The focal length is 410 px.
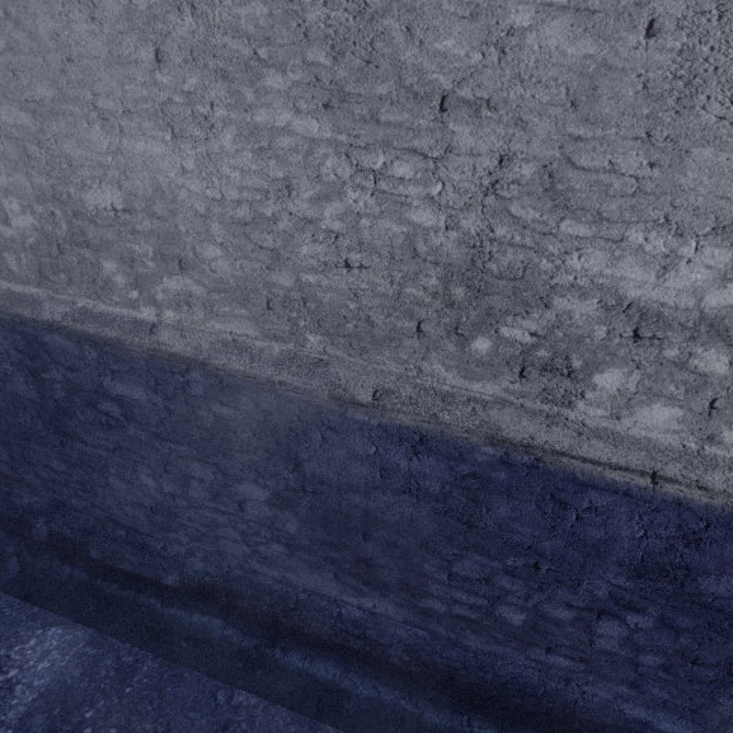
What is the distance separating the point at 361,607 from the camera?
323cm

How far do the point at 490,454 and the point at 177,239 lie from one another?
238cm

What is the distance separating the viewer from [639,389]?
2221mm

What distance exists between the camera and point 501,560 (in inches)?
105

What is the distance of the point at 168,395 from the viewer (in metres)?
2.88

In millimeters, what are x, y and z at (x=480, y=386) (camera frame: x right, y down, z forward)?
(694, 125, 2450)

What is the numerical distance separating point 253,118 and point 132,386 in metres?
1.96

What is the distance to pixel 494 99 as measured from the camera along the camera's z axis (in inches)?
77.0

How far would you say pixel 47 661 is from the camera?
3.04 meters

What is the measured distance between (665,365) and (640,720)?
8.75 feet

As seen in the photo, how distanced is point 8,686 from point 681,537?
4.53m

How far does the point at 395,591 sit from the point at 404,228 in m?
2.59

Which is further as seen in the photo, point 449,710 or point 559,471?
point 449,710

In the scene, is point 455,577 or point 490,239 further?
point 455,577

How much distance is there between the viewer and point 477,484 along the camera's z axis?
249 cm

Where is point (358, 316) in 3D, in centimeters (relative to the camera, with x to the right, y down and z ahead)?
(-4, -30, 250)

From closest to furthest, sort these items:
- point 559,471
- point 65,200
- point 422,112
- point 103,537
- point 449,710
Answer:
point 422,112 < point 559,471 < point 65,200 < point 449,710 < point 103,537

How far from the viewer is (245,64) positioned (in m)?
2.19

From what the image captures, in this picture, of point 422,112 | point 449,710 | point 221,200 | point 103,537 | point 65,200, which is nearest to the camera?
point 422,112

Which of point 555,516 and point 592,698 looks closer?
point 555,516

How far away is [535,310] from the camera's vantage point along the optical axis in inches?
87.6

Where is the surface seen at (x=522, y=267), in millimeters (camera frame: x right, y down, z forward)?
(837, -527, 2168)

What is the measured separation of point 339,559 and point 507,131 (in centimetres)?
295
